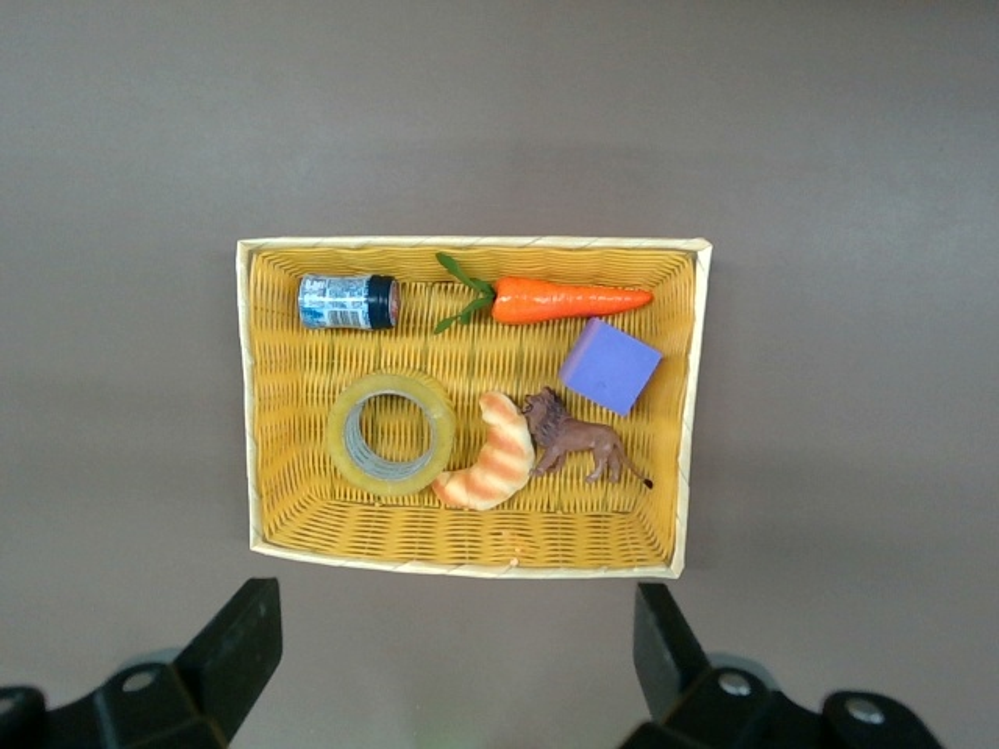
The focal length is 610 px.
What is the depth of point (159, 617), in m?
0.614
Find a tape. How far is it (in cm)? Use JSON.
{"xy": [383, 476], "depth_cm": 53.5}
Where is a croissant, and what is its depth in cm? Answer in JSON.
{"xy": [484, 484], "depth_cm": 55.0}
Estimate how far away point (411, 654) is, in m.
0.612
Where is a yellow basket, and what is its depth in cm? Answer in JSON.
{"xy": [564, 526], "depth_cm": 56.8}
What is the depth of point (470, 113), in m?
0.536
